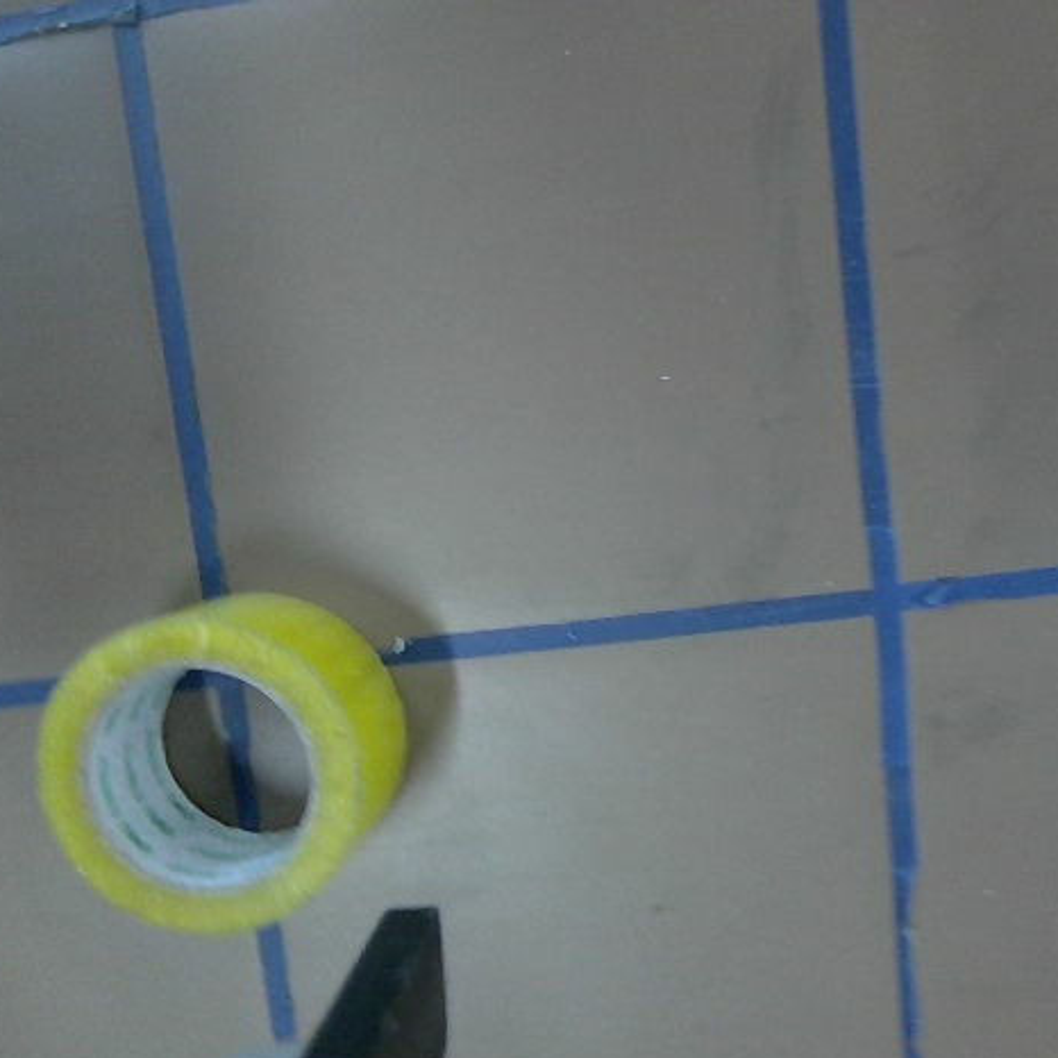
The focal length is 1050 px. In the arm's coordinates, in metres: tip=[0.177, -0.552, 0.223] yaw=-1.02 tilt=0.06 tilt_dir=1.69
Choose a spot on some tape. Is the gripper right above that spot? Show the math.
Tape: pixel (157, 857)
Going straight down, the gripper lands at: (751, 664)
Offset right in the image: about -0.207 m
Offset up in the image: about -0.060 m
Image right, in the arm's axes = (cos(yaw), sin(yaw)) = (cos(-1.02), sin(-1.02)) = (0.523, -0.852)
Image up, in the arm's axes = (-sin(yaw), cos(yaw)) = (0.852, 0.523)
Move = offset right * image right + offset up * image up = -0.207 * (0.523, -0.852) + (-0.060) * (0.852, 0.523) = (-0.159, 0.145) m
New position = tip + move = (0.177, -0.552) + (-0.159, 0.145) = (0.018, -0.407) m
Length of the move = sqrt((-0.159)^2 + 0.145^2) = 0.215 m
Lined up (within 0.02 m)? 0.215 >= 0.02, so no
